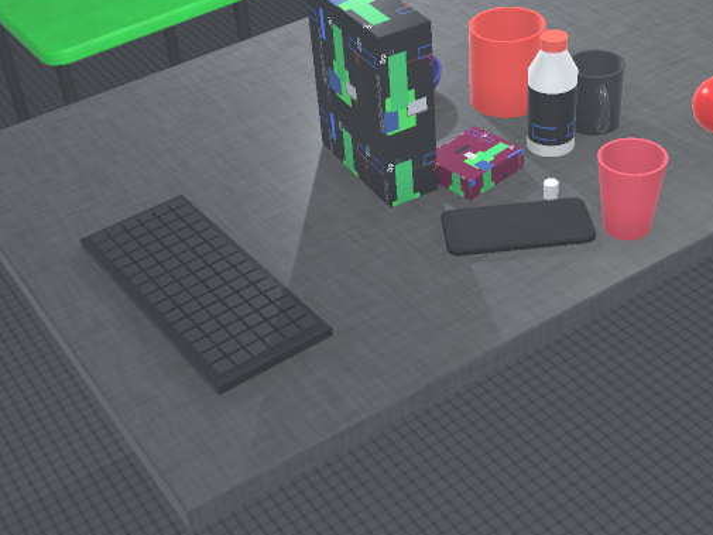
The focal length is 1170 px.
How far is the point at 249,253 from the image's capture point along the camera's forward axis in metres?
1.259

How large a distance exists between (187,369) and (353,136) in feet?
1.163

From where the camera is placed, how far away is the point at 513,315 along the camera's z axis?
114.8 centimetres

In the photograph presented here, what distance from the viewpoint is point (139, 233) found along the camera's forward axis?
1274mm

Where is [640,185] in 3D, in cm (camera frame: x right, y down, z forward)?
(28.1, -8.1, 117.3)

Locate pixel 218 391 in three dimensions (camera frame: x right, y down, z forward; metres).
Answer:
(-0.128, 0.115, 1.085)

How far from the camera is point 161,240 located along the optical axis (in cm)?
126.1

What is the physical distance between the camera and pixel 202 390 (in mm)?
1098

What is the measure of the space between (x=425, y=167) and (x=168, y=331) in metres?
0.347

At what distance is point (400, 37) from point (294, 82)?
376mm

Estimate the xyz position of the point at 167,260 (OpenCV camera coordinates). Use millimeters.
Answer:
(-200, -7, 1236)

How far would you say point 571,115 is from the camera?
4.373 ft

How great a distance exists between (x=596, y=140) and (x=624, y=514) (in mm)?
670

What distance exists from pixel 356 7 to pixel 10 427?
44.78 inches

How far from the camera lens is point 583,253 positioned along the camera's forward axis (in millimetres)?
1216

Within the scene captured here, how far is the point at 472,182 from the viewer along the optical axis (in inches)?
50.79

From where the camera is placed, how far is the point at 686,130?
1.380 m
